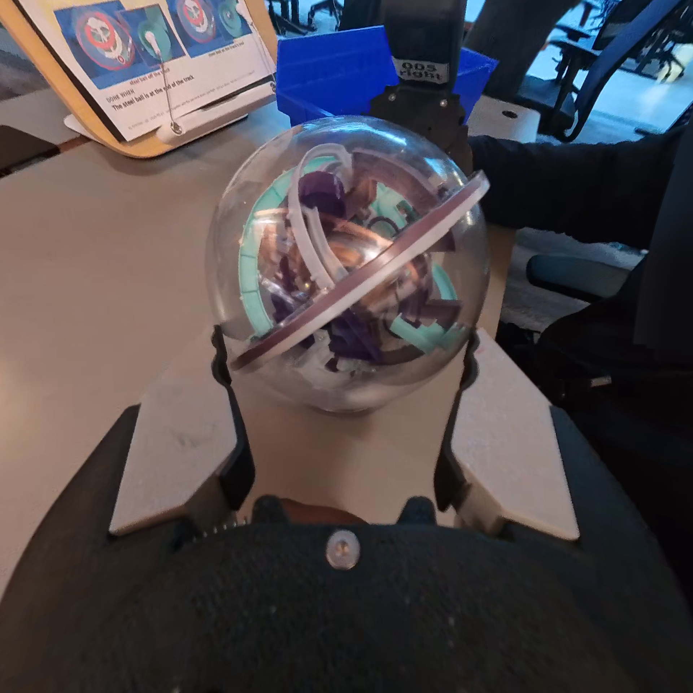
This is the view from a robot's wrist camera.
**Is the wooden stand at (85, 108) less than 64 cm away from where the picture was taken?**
Yes.

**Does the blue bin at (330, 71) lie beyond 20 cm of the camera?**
Yes.

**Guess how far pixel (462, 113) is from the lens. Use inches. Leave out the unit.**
8.8

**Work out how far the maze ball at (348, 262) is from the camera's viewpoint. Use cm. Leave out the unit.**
10.3

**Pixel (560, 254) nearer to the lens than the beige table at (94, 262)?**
No.

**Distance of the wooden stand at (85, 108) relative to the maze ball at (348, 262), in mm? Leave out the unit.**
384

